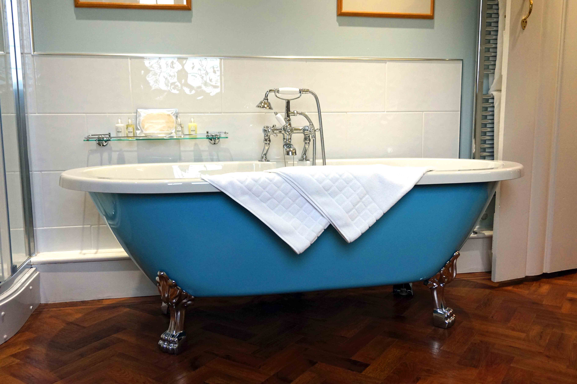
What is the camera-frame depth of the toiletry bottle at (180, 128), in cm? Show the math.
Edges: (179, 116), (178, 137)
Real size parallel to the image plane ≈ 9.1 cm
Size in the image = √((179 − 178)² + (137 − 116)²) = 21 px
Focal length ≈ 500 px
Depth = focal length × real size ÷ size in the image = 500 × 9.1 ÷ 21 = 216.7 cm
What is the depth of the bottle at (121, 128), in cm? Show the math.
Edges: (120, 118), (120, 137)
Real size parallel to the image plane ≈ 8.0 cm
Size in the image = 137 − 118 = 19 px
Depth = focal length × real size ÷ size in the image = 500 × 8.0 ÷ 19 = 210.5 cm
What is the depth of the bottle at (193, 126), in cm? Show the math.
Edges: (192, 117), (192, 134)
Real size parallel to the image plane ≈ 7.7 cm
Size in the image = 134 − 117 = 17 px
Depth = focal length × real size ÷ size in the image = 500 × 7.7 ÷ 17 = 226.5 cm
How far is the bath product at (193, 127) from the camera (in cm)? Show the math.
Edges: (192, 117), (193, 134)
Real size parallel to the image plane ≈ 7.8 cm
Size in the image = √((193 − 192)² + (134 − 117)²) = 17 px
Depth = focal length × real size ÷ size in the image = 500 × 7.8 ÷ 17 = 229.4 cm
